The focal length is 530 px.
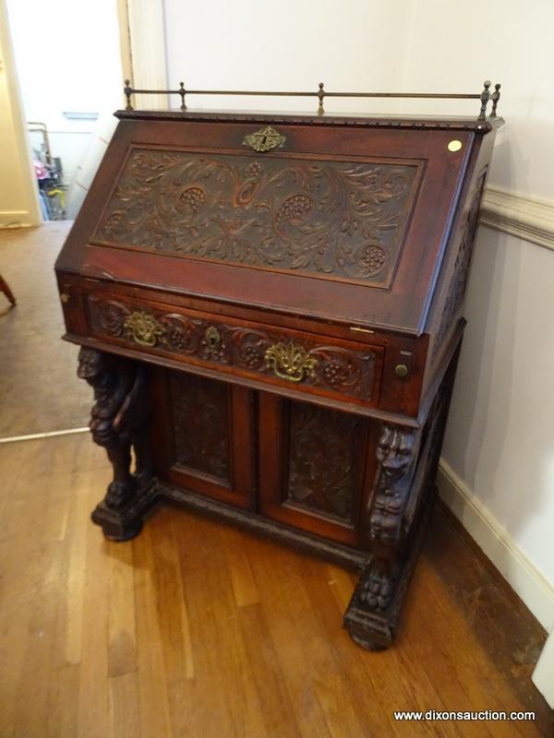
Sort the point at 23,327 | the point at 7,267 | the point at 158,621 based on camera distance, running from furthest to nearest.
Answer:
the point at 7,267
the point at 23,327
the point at 158,621

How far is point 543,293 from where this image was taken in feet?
4.30

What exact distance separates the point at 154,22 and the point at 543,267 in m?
1.35

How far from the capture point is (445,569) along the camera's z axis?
161cm

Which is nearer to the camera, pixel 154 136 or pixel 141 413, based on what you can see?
pixel 154 136

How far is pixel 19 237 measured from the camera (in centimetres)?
418

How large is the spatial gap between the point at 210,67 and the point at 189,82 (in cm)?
8

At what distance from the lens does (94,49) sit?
5.31 meters

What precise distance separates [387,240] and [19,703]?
1339 millimetres

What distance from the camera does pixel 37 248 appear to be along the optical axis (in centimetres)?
406

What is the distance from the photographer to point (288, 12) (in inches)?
67.3

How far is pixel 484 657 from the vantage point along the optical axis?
1352mm

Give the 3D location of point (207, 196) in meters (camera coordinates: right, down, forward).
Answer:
(-0.16, -0.40, 1.25)

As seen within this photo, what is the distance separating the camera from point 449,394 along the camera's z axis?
1.64 m

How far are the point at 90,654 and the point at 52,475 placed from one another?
82cm

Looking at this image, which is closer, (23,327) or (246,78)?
(246,78)

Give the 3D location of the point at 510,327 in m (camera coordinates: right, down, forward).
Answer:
(0.63, -0.11, 1.44)

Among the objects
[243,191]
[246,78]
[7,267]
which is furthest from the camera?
[7,267]

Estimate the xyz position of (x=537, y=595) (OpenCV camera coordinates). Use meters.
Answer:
(0.70, 0.61, 1.42)

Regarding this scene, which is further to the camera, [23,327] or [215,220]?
[23,327]

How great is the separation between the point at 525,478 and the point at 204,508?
0.97m

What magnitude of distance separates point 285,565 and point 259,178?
1.11 metres

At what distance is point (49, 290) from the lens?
3463 millimetres
